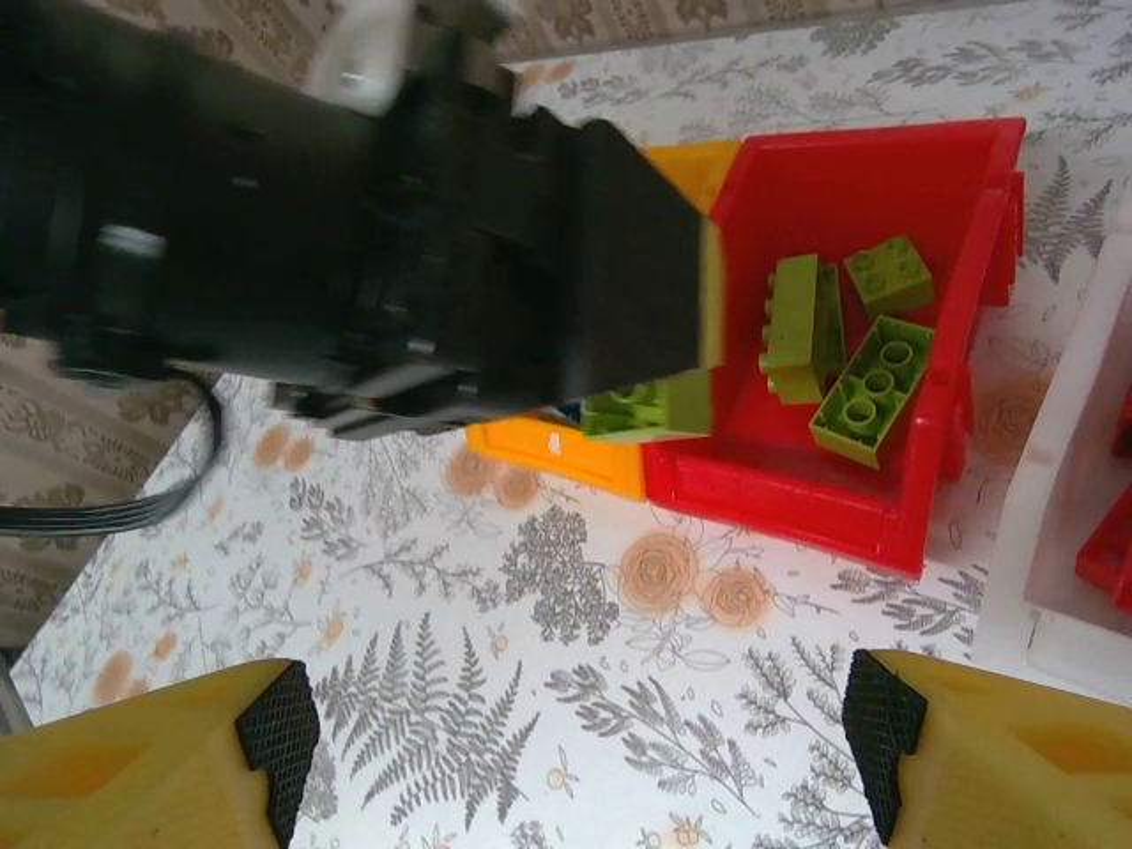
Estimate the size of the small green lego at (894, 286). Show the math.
True span ≈ 3.5 cm
Opposite edges: (878, 246), (905, 311)
Apparent span = √((905 − 878)² + (311 − 246)²) = 70 px
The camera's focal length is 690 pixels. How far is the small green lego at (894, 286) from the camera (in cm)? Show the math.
Distance from the camera = focal length × true span / apparent span = 690 × 3.5 / 70 = 34.5 cm
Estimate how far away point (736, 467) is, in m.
0.292
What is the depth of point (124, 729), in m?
0.070
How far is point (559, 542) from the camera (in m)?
0.372
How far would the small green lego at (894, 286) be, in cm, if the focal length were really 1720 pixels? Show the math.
Distance from the camera = focal length × true span / apparent span = 1720 × 3.5 / 70 = 86.0 cm
